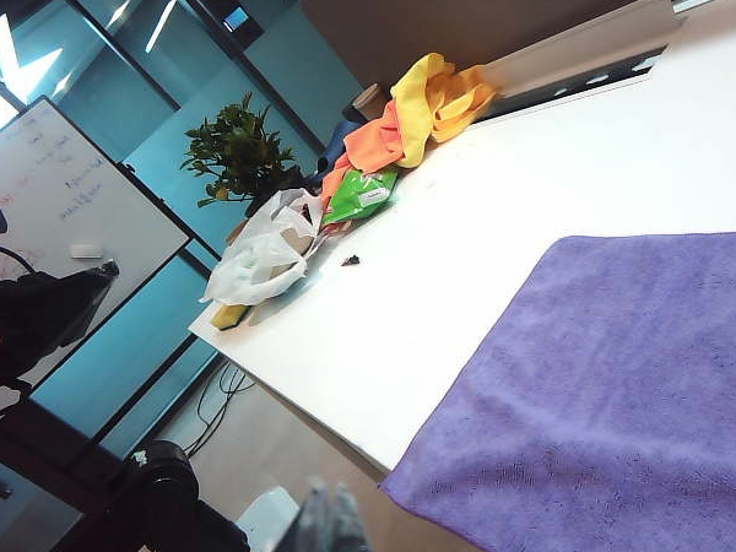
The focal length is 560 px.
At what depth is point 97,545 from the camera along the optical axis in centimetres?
47.8

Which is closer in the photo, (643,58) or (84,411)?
(643,58)

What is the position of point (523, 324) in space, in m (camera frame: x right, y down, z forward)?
(0.140, 0.044, 0.498)

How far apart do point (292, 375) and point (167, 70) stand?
3.17 m

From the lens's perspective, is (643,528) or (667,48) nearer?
(643,528)

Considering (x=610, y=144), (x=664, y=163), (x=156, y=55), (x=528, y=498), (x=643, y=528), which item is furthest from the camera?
(x=156, y=55)

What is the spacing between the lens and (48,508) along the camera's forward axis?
3074 millimetres

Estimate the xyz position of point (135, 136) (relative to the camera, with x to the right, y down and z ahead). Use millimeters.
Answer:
(-1370, -822, 3351)

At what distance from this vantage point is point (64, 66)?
10.352 feet

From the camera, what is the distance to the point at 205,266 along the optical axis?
317.9 cm

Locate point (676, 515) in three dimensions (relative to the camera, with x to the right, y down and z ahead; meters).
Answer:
(0.167, 0.130, 0.298)

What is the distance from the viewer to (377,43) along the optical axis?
1.16 m

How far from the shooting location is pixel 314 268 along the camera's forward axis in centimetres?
99.5

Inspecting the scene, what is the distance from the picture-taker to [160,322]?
10.486ft

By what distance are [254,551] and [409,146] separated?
0.70 meters

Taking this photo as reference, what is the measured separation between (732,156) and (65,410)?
3.27m

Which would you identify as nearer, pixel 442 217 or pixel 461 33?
pixel 442 217

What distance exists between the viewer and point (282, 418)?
2340 mm

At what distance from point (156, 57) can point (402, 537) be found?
305.9 centimetres

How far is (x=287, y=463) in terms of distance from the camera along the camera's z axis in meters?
2.08

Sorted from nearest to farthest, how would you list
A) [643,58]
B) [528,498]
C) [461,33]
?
[528,498]
[643,58]
[461,33]

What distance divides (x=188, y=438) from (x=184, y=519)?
100.14 inches

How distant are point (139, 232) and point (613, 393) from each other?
2.38 meters
